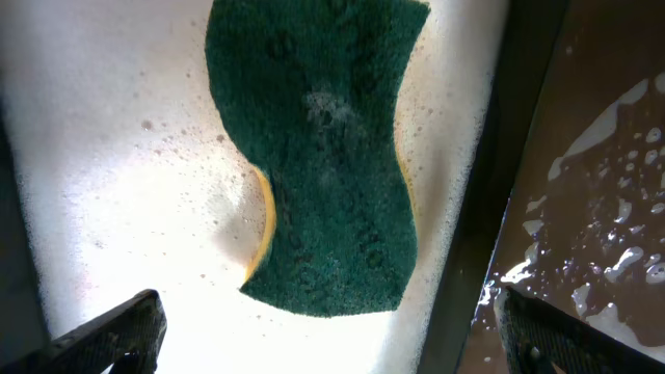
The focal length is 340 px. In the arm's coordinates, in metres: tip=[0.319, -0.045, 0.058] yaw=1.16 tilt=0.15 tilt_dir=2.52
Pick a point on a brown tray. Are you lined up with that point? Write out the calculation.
Brown tray: pixel (613, 156)
Where the gripper would land: (328, 221)
Offset right in the picture ≈ 0.131 m
Offset up in the picture ≈ 0.029 m
Picture right, in the arm's axes = (cos(yaw), sin(yaw)) = (cos(1.16), sin(1.16)) = (0.399, 0.917)
Picture up, in the arm's axes = (-sin(yaw), cos(yaw)) = (-0.917, 0.399)
Move = offset right · picture right + offset up · picture up = 0.131 · (0.399, 0.917) + 0.029 · (-0.917, 0.399) = (0.026, 0.132) m
New position = tip + move = (0.319, -0.045) + (0.026, 0.132) = (0.345, 0.087) m
Distance to move = √(0.026² + 0.132²) = 0.135 m
Lined up (within 0.02 m)? 0.135 ≥ 0.02, so no
